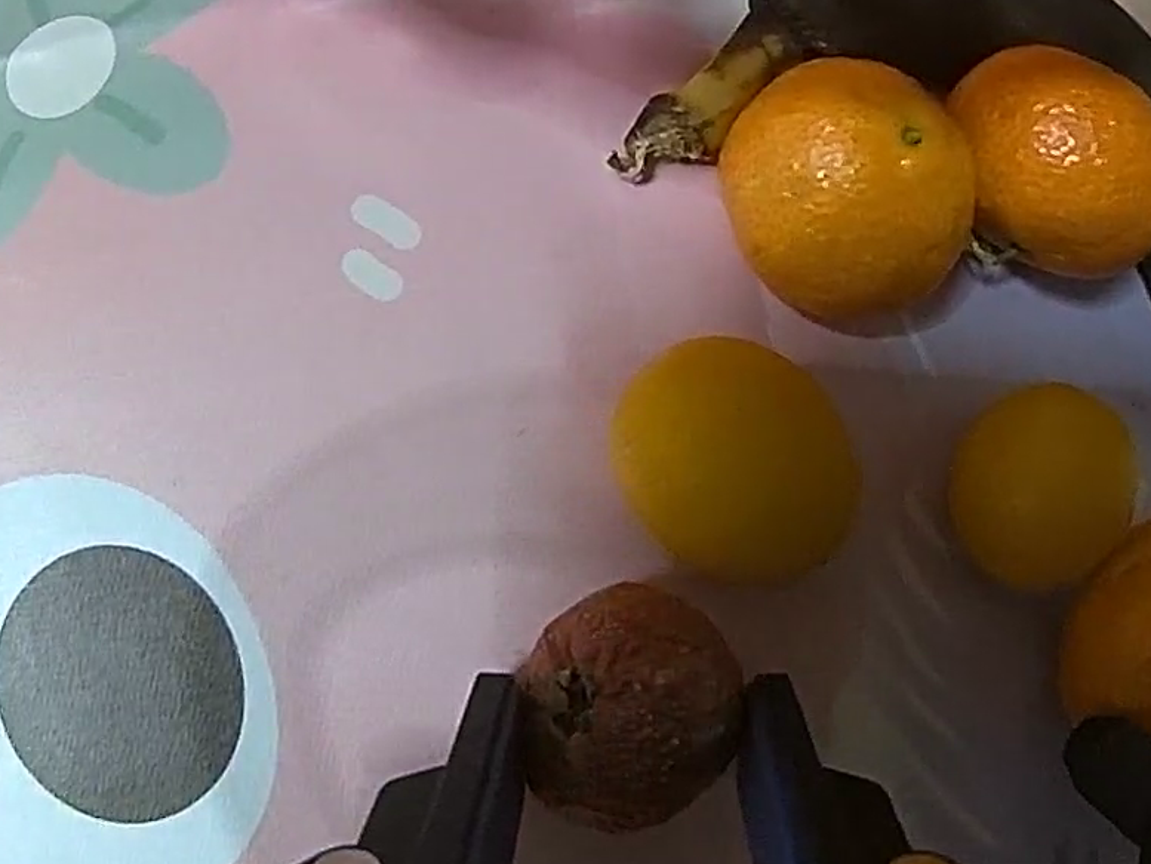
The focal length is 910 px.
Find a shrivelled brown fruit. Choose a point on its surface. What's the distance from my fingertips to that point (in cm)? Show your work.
Where the fingertips would meet: pixel (613, 712), depth ≈ 13.1 cm
Shrivelled brown fruit: pixel (631, 731), depth ≈ 11.0 cm
Ahead = object depth - fingertip depth = 11.0 - 13.1 = -2.1 cm
Right of the fingertips ≈ 0.2 cm
Down from the fingertips ≈ -0.3 cm
Straight-line distance = sqrt(ahead^2 + right^2 + down^2) = sqrt((-2.1)^2 + 0.2^2 + (-0.3)^2) = 2.1 cm
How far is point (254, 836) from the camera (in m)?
0.121
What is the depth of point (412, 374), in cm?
13.5
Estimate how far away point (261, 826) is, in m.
0.121
